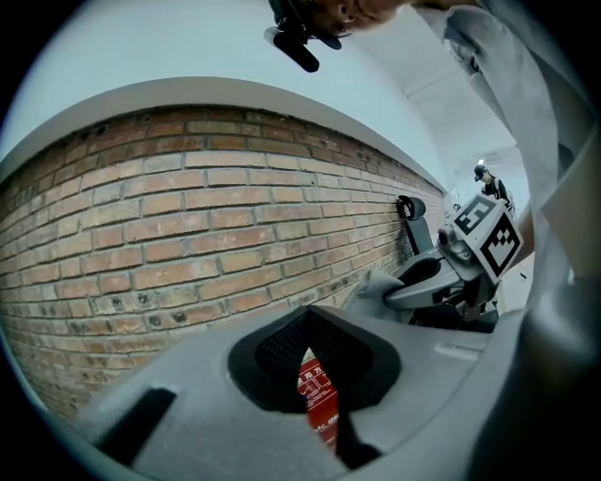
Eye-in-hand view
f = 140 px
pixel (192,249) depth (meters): 0.301
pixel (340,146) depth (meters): 0.585
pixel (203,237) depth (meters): 0.316
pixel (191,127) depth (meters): 0.286
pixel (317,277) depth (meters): 0.488
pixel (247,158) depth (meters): 0.378
